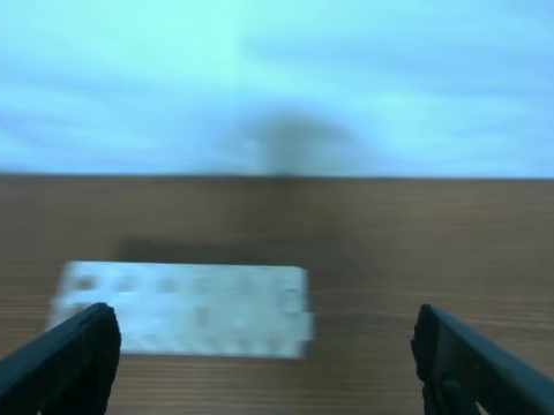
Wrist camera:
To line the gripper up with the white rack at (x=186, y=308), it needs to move 6.6 cm left.
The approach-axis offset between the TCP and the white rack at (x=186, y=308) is 11.5 cm.
